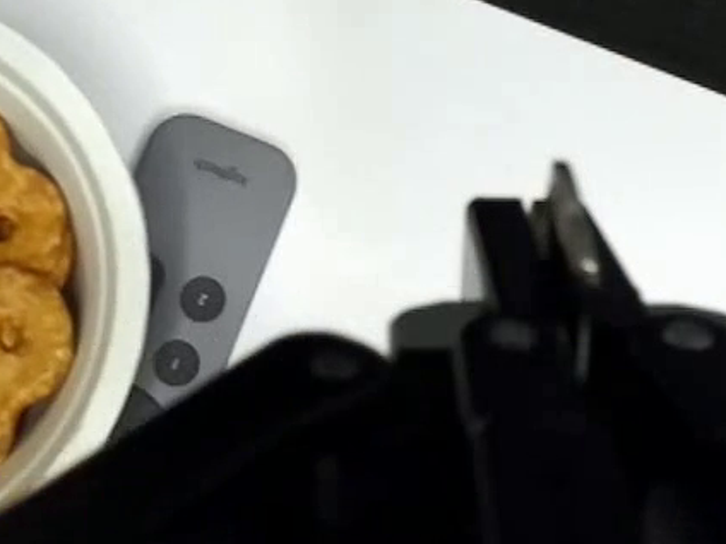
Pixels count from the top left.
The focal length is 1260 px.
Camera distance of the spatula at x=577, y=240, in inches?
I'd estimate 6.1 in.
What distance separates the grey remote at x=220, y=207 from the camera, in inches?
The depth is 14.3 in.
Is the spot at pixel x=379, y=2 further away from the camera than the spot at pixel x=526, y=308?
Yes
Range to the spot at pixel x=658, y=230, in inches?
That's 15.1 in.
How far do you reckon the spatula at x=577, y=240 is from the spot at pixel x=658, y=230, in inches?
I'd say 9.3 in.
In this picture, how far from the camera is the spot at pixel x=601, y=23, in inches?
It's about 46.3 in away.
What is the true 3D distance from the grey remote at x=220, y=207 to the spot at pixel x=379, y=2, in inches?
I'd say 3.2 in.
